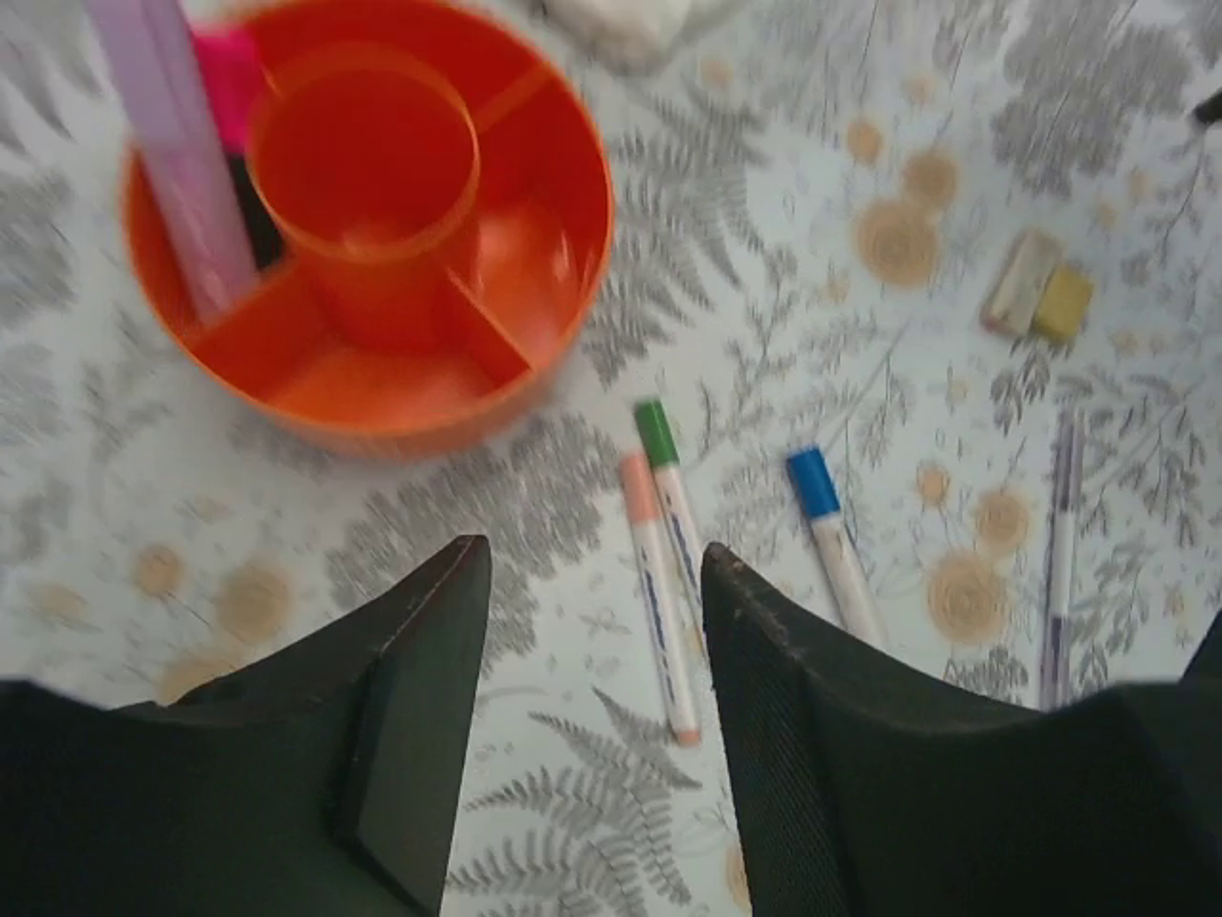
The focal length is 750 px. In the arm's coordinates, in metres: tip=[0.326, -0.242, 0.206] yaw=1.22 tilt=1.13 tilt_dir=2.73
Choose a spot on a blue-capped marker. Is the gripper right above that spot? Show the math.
Blue-capped marker: pixel (808, 469)
Going straight down, the gripper lands at: (538, 606)
Offset right in the image ≈ 0.114 m
Offset up in the image ≈ 0.060 m
Image right, in the arm's axes = (cos(yaw), sin(yaw)) = (cos(1.22), sin(1.22)) = (0.344, 0.939)
Image up, in the arm's axes = (-sin(yaw), cos(yaw)) = (-0.939, 0.344)
Move = offset right × image right + offset up × image up = 0.114 × (0.344, 0.939) + 0.060 × (-0.939, 0.344) = (-0.017, 0.128) m
Goal = tip + move = (0.326, -0.242) + (-0.017, 0.128) = (0.309, -0.114) m
Distance to move = √((-0.017)² + 0.128²) = 0.129 m
Lined up (within 0.02 m)? 0.129 ≥ 0.02, so no
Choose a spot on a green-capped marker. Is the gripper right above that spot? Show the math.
Green-capped marker: pixel (652, 415)
Going straight down, the gripper lands at: (538, 606)
Offset right in the image ≈ 0.046 m
Offset up in the image ≈ 0.082 m
Image right, in the arm's axes = (cos(yaw), sin(yaw)) = (cos(1.22), sin(1.22)) = (0.344, 0.939)
Image up, in the arm's axes = (-sin(yaw), cos(yaw)) = (-0.939, 0.344)
Move = offset right × image right + offset up × image up = 0.046 × (0.344, 0.939) + 0.082 × (-0.939, 0.344) = (-0.061, 0.071) m
Goal = tip + move = (0.326, -0.242) + (-0.061, 0.071) = (0.265, -0.171) m
Distance to move = √((-0.061)² + 0.071²) = 0.094 m
Lined up (within 0.02 m)? 0.094 ≥ 0.02, so no
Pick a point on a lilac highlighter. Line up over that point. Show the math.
Lilac highlighter: pixel (142, 33)
Going straight down, the gripper lands at: (538, 606)
Offset right in the image ≈ -0.119 m
Offset up in the image ≈ 0.140 m
Image right, in the arm's axes = (cos(yaw), sin(yaw)) = (cos(1.22), sin(1.22)) = (0.344, 0.939)
Image up, in the arm's axes = (-sin(yaw), cos(yaw)) = (-0.939, 0.344)
Move = offset right × image right + offset up × image up = -0.119 × (0.344, 0.939) + 0.140 × (-0.939, 0.344) = (-0.172, -0.064) m
Goal = tip + move = (0.326, -0.242) + (-0.172, -0.064) = (0.154, -0.306) m
Distance to move = √((-0.172)² + (-0.064)²) = 0.184 m
Already lined up (within 0.02 m)? 0.184 ≥ 0.02, so no
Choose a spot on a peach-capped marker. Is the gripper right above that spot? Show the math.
Peach-capped marker: pixel (634, 469)
Going straight down, the gripper lands at: (538, 606)
Offset right in the image ≈ 0.039 m
Offset up in the image ≈ 0.058 m
Image right, in the arm's axes = (cos(yaw), sin(yaw)) = (cos(1.22), sin(1.22)) = (0.344, 0.939)
Image up, in the arm's axes = (-sin(yaw), cos(yaw)) = (-0.939, 0.344)
Move = offset right × image right + offset up × image up = 0.039 × (0.344, 0.939) + 0.058 × (-0.939, 0.344) = (-0.041, 0.057) m
Goal = tip + move = (0.326, -0.242) + (-0.041, 0.057) = (0.285, -0.185) m
Distance to move = √((-0.041)² + 0.057²) = 0.070 m
Lined up (within 0.02 m)? 0.070 ≥ 0.02, so no
